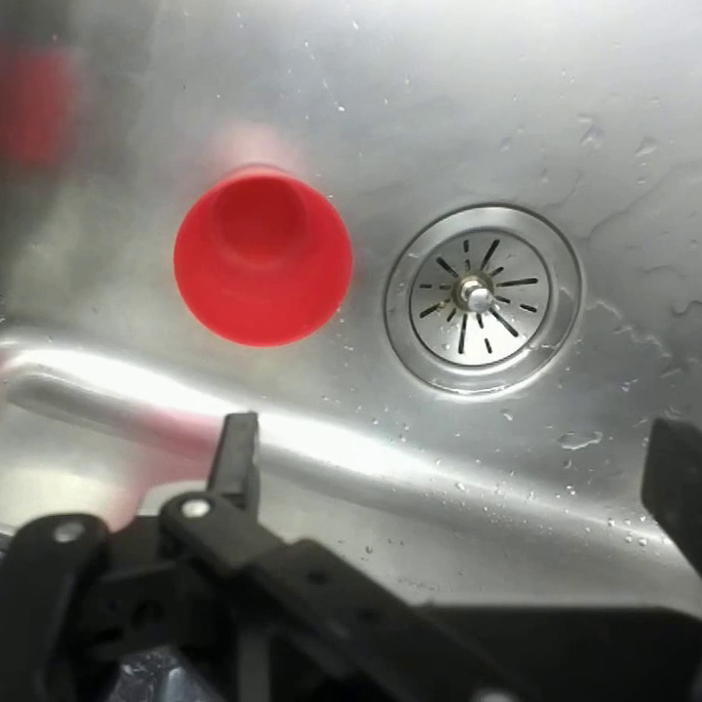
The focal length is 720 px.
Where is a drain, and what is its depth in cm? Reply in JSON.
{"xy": [483, 293], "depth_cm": 40.5}
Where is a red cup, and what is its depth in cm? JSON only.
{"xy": [261, 252], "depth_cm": 38.6}
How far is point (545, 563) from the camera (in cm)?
44.2
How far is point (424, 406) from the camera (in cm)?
43.0
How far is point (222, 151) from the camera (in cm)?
36.8
